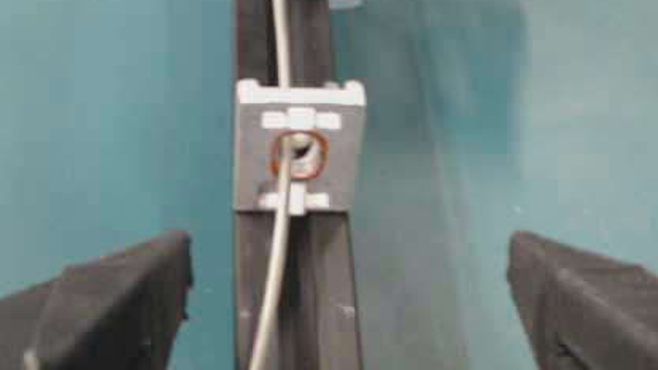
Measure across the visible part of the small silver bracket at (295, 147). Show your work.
True span ≈ 1.9 cm
Edges: (236, 147), (360, 149)
Span in pixels = √((360 - 236)² + (149 - 147)²) = 124 px
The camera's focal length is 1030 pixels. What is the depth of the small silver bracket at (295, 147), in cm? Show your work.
Distance from the camera = focal length · true span / span in pixels = 1030 · 1.9 / 124 = 15.8 cm
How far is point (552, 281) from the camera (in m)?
0.130
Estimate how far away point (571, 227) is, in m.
0.226
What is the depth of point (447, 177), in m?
0.232
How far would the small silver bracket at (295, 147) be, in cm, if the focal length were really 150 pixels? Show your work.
Distance from the camera = focal length · true span / span in pixels = 150 · 1.9 / 124 = 2.3 cm
